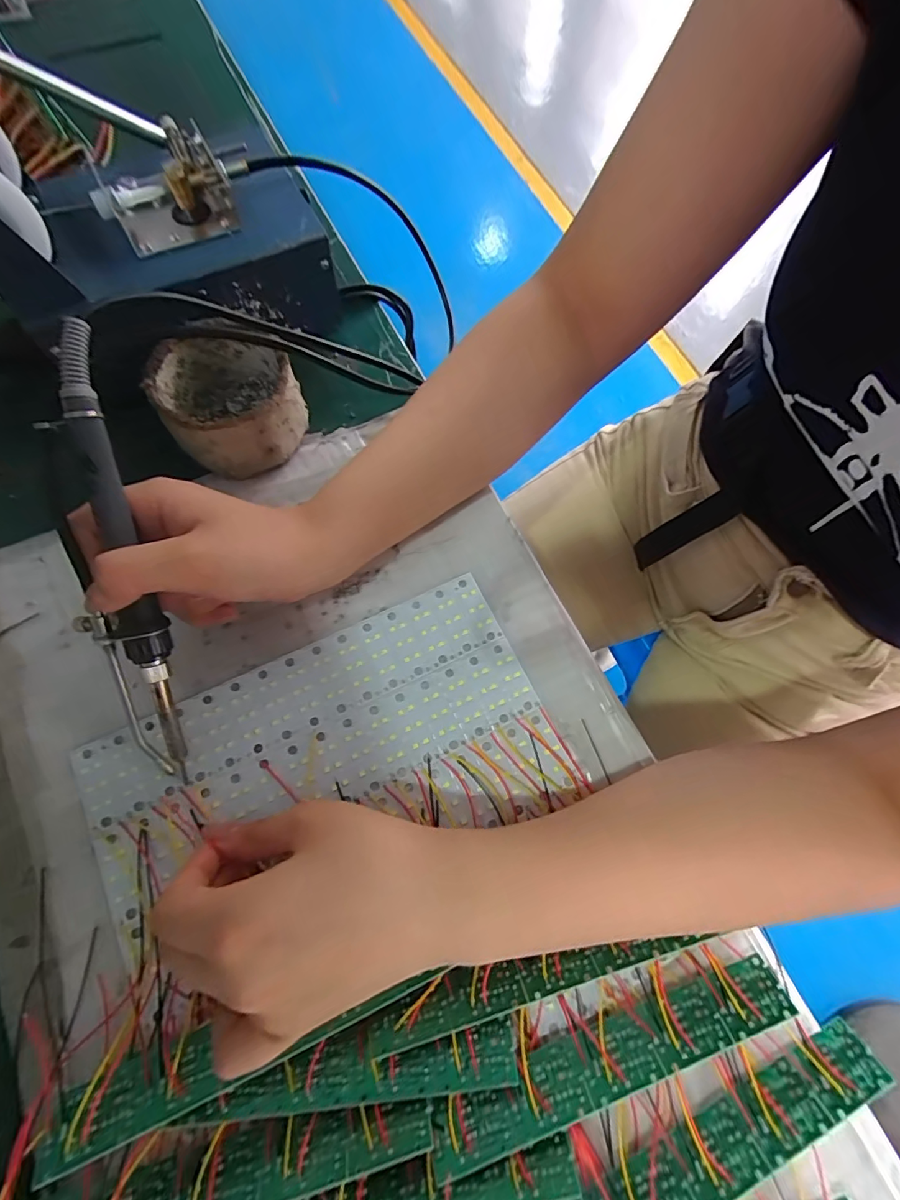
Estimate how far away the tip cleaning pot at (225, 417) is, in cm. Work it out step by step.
Edges: (147, 399), (305, 400)
Physical span across the view: about 10.0 cm
Span in the image = sqrt((305 - 147)^2 + (400 - 399)^2) = 158 px
Focal length: about 480 px
Distance from the camera = focal length * physical span / span in the image = 480 * 10.0 / 158 = 30.4 cm
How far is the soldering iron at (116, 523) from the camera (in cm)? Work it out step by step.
Edges: (63, 320), (188, 782)
Physical span across the view: about 22.7 cm
Span in the image = sqrt((188 - 63)^2 + (782 - 320)^2) = 479 px
Distance from the camera = focal length * physical span / span in the image = 480 * 22.7 / 479 = 22.7 cm
